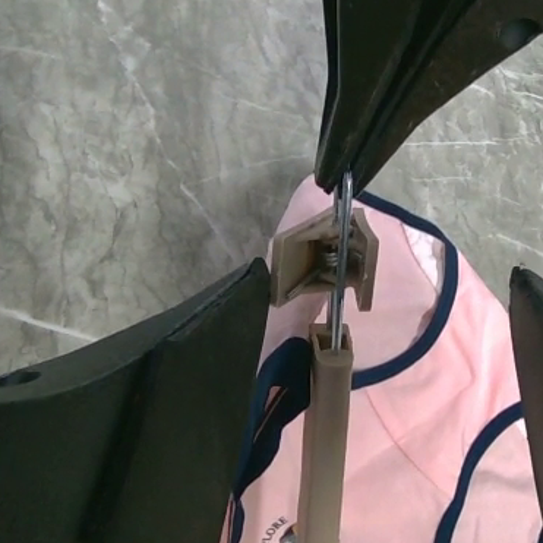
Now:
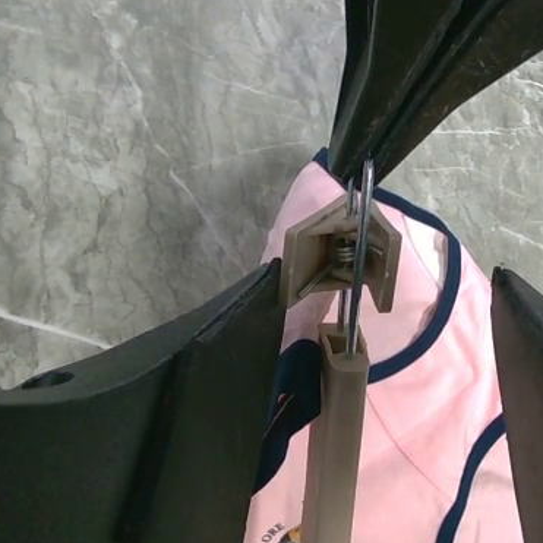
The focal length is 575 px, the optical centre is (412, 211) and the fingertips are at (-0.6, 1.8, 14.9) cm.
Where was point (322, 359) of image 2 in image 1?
[312, 355]
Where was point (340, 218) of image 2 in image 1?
[327, 226]
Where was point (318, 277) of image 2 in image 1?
[306, 280]
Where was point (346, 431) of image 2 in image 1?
[332, 423]
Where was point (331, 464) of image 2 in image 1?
[319, 458]
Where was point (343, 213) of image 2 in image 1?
[330, 221]
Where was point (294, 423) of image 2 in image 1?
[286, 416]
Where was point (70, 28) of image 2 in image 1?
[89, 53]
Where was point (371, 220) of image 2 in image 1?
[353, 226]
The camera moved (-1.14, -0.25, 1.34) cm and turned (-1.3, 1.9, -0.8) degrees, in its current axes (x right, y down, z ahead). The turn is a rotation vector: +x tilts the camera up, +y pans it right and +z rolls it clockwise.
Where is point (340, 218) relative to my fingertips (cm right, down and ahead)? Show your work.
In image 1: (327, 226)
Lens distortion: small
With the camera's turn undone = (327, 226) rotated by (1.3, -1.9, 0.8) degrees = (307, 212)
Disparity in x = 307 - 340 = -33 px
Pixels from centre = 307 - 412 = -105 px
Depth = (focal length * move right - pixels from centre * move ahead) / disparity = (575 * (-1.14) - (-105) * 1.34) / (-33) = (-655.5 - (-140.7)) / (-33) = -514.8 / (-33) = 15.6 cm
Right of the camera = (x - centre x) * depth / focal length = (340 - 412) * 15.6 / 575 = -2.0 cm
Down from the camera = (y - centre y) * depth / focal length = (218 - 211) * 15.6 / 575 = 0.2 cm
Offset = (right, down, depth) - fingertips = (-2.0, 0.2, 15.6) - (-0.6, 1.8, 14.9) = (-1.4, -1.6, 0.7) cm
Between the fingers? no
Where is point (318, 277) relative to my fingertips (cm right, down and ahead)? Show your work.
In image 1: (306, 280)
Lens distortion: small
With the camera's turn undone = (306, 280) rotated by (1.3, -1.9, 0.8) degrees = (286, 266)
Disparity in x = 286 - 318 = -32 px
Pixels from centre = 286 - 412 = -126 px
Depth = (focal length * move right - pixels from centre * move ahead) / disparity = (575 * (-1.14) - (-126) * 1.34) / (-32) = (-655.5 - (-168.84)) / (-32) = -486.66 / (-32) = 15.2 cm
Right of the camera = (x - centre x) * depth / focal length = (318 - 412) * 15.2 / 575 = -2.5 cm
Down from the camera = (y - centre y) * depth / focal length = (277 - 211) * 15.2 / 575 = 1.7 cm
Offset = (right, down, depth) - fingertips = (-2.5, 1.7, 15.2) - (-0.6, 1.8, 14.9) = (-1.9, -0.1, 0.3) cm
Between the fingers? yes
